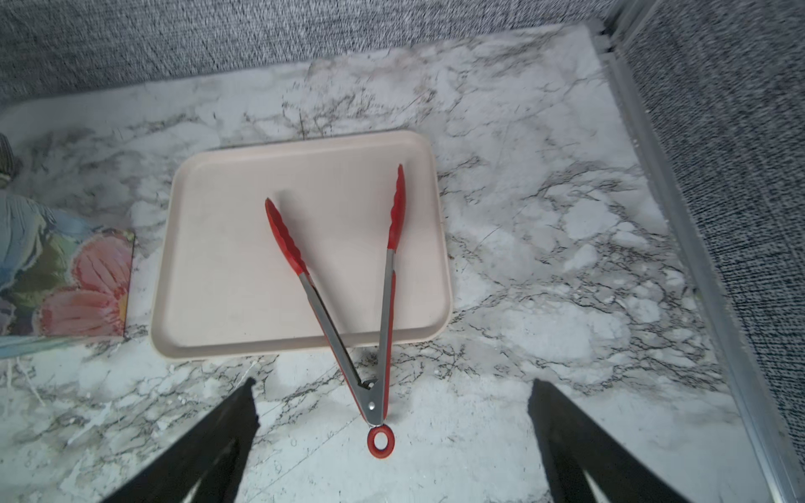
State the lateral offset of the smooth beige tray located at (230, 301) with respect to the gripper tips. Give it in inches. A rough figure will do. Use signs: + is right.
-7

Project the fingertip-to-smooth beige tray vector onto the approach axis: how long is it? Give it in inches. A rough figure will do.
7

